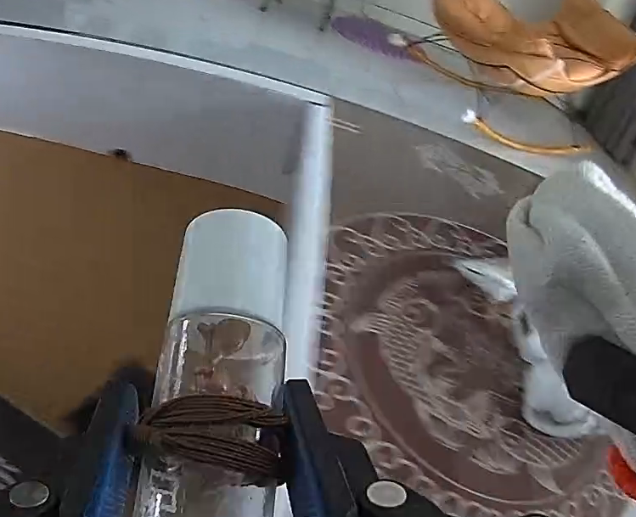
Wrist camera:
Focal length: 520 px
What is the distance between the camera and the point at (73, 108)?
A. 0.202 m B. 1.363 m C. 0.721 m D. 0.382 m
D
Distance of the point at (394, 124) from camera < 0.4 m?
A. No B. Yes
A
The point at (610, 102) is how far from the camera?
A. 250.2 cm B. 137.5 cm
A
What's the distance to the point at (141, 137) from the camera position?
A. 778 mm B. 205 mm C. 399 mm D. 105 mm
C
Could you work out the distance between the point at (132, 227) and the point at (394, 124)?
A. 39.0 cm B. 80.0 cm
A
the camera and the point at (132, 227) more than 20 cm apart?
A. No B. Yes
B
